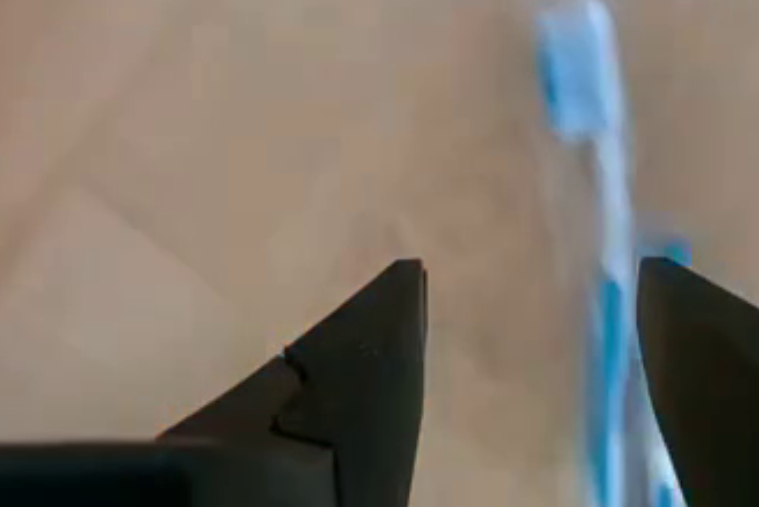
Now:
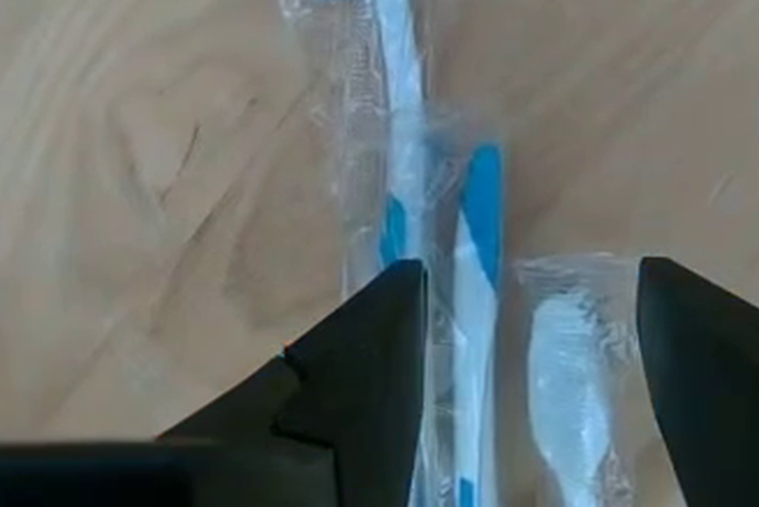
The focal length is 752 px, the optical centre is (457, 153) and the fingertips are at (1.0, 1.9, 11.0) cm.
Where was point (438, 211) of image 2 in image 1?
[637, 288]
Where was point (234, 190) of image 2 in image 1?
[483, 281]
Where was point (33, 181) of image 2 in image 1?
[325, 280]
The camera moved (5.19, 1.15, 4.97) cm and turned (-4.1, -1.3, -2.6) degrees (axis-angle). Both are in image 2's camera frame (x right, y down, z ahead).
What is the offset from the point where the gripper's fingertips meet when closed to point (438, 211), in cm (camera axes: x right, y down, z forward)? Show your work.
Same point in image 1: (637, 288)
Lens distortion: small
With the camera's turn undone = (637, 288) rotated by (4.1, 1.3, 2.6) degrees = (648, 242)
Disparity in x = 648 - 438 = 210 px
Pixels from centre = 648 - 457 = 191 px
Depth = (focal length · move right - pixels from centre · move ahead) / disparity = (752 · 5.19 - 191 · 4.97) / 210 = (3902.88 - 949.27) / 210 = 2953.61 / 210 = 14.1 cm
Right of the camera = (x - centre x) · depth / focal length = (438 - 457) · 14.1 / 752 = -0.4 cm
Down from the camera = (y - centre y) · depth / focal length = (211 - 153) · 14.1 / 752 = 1.1 cm
From the fingertips = (right, down, depth) - fingertips = (-0.4, 1.1, 14.1) - (1.0, 1.9, 11.0) = (-1.4, -0.8, 3.1) cm
If I closed now, would that point be between the fingertips? no
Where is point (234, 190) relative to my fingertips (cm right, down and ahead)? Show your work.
Same point in image 1: (483, 281)
Lens distortion: small
With the camera's turn undone = (483, 281) rotated by (4.1, 1.3, 2.6) degrees = (495, 228)
Disparity in x = 495 - 234 = 261 px
Pixels from centre = 495 - 457 = 38 px
Depth = (focal length · move right - pixels from centre · move ahead) / disparity = (752 · 5.19 - 38 · 4.97) / 261 = (3902.88 - 188.86) / 261 = 3714.02 / 261 = 14.2 cm
Right of the camera = (x - centre x) · depth / focal length = (234 - 457) · 14.2 / 752 = -4.2 cm
Down from the camera = (y - centre y) · depth / focal length = (190 - 153) · 14.2 / 752 = 0.7 cm
From the fingertips = (right, down, depth) - fingertips = (-4.2, 0.7, 14.2) - (1.0, 1.9, 11.0) = (-5.2, -1.2, 3.2) cm
If I closed now, would that point be between the fingertips? no
